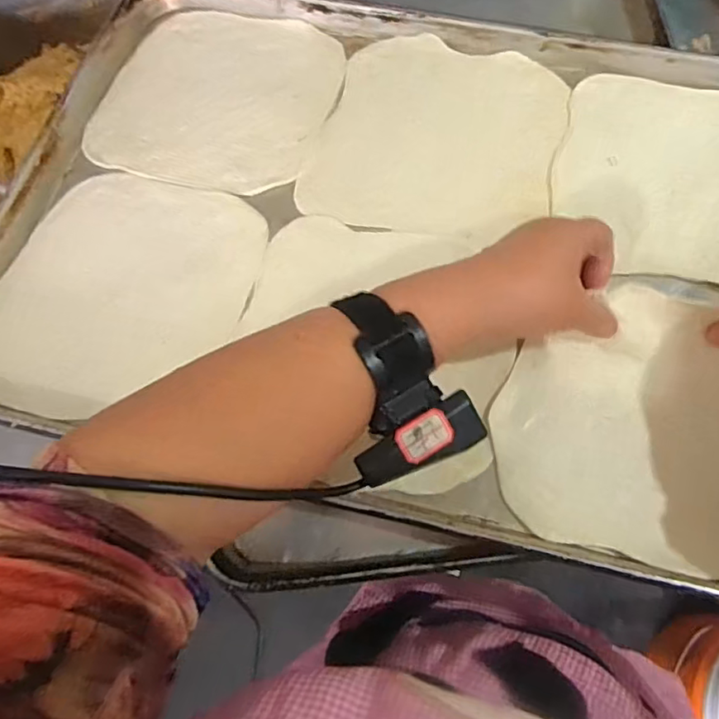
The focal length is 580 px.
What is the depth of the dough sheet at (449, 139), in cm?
47.6
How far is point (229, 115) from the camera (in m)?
0.492
